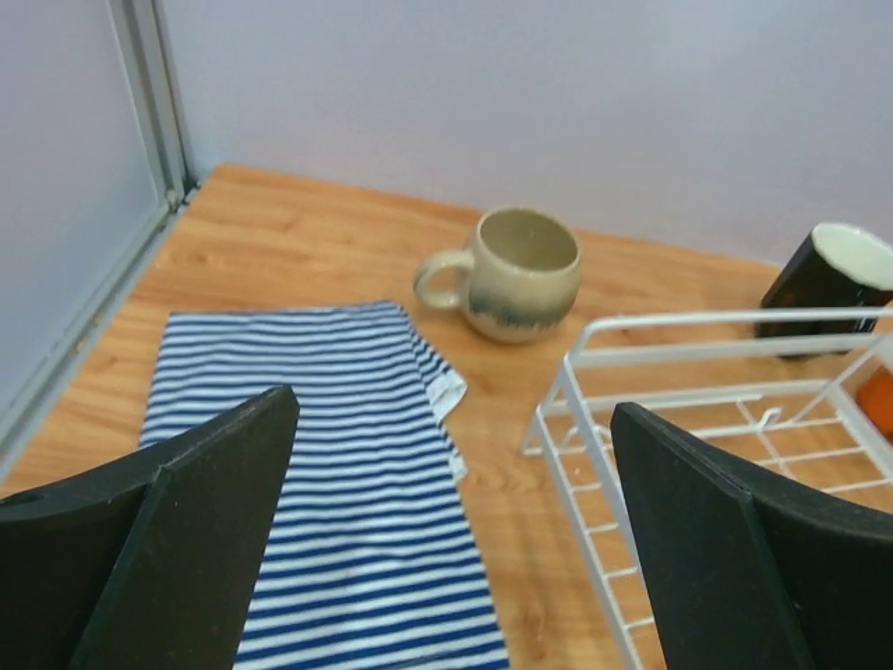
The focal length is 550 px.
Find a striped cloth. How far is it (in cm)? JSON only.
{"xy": [335, 461], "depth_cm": 35.7}
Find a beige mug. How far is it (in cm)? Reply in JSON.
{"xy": [519, 274], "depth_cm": 39.6}
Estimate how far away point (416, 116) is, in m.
0.527
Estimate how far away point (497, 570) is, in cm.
33.9
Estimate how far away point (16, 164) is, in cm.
36.1
